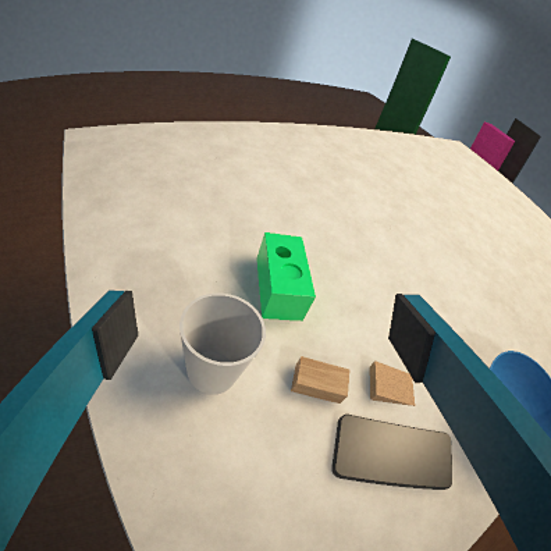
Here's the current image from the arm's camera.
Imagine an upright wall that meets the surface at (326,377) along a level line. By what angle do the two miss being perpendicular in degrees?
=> 0
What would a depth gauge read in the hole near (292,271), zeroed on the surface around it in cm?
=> 0.5
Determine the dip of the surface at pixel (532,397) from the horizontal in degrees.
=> 47
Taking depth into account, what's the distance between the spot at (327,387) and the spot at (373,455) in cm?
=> 9.5
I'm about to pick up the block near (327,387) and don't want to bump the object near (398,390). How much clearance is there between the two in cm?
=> 3.8
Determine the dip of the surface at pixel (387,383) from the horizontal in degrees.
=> 14
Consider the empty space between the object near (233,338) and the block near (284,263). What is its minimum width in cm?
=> 6.7
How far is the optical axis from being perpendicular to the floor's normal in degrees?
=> 45
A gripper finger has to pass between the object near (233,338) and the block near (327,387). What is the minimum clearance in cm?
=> 6.0
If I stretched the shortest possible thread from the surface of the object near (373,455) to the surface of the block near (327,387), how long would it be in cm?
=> 1.6
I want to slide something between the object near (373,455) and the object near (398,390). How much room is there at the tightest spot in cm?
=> 2.9
